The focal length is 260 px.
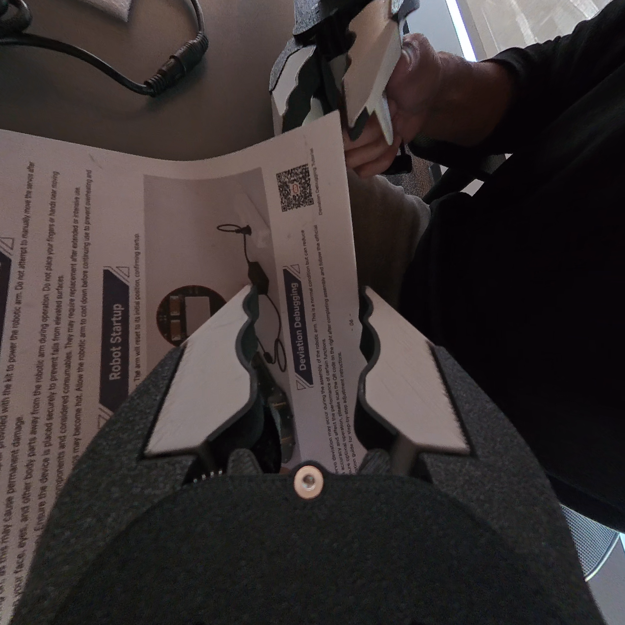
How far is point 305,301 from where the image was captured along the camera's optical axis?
0.15m

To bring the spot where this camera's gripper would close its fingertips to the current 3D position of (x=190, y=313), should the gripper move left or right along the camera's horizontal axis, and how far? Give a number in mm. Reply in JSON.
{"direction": "left", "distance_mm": 63}

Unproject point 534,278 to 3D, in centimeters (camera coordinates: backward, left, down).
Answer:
(-23.5, -19.9, -3.0)

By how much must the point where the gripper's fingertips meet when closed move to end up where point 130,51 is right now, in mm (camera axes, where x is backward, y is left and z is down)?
(-11, 113, -148)

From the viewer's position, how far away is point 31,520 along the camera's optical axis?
3.58 inches

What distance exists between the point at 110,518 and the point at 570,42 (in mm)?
466

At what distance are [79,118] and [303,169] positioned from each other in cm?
12.2

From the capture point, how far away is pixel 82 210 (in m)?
0.13

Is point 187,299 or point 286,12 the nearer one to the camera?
point 187,299

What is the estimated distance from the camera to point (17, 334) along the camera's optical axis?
0.342 ft

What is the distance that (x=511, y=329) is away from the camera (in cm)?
24.5

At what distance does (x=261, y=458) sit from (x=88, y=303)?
0.352 feet

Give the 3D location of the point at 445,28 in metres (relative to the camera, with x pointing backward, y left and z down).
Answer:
(-1.629, -0.828, -1.762)

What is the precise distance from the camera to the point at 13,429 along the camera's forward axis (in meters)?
0.10

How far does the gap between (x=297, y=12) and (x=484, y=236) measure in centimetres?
29.1

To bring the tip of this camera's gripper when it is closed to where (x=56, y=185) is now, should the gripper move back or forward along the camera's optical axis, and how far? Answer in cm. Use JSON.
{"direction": "back", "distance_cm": 2.8}

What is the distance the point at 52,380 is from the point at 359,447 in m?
0.14

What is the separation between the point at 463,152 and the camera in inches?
12.92

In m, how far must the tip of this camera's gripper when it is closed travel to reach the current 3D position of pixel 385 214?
0.27

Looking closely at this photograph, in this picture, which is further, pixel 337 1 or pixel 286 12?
pixel 286 12

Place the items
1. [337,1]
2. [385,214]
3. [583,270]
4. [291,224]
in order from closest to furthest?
[291,224] → [337,1] → [583,270] → [385,214]

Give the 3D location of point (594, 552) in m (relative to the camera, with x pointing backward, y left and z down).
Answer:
(-0.370, -0.397, 0.338)

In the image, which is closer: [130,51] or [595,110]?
[130,51]

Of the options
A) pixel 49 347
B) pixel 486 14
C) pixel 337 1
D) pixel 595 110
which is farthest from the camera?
pixel 486 14

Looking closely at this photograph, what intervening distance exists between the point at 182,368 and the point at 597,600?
1.68m

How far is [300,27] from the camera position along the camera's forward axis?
7.35 inches

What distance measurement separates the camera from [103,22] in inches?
6.30
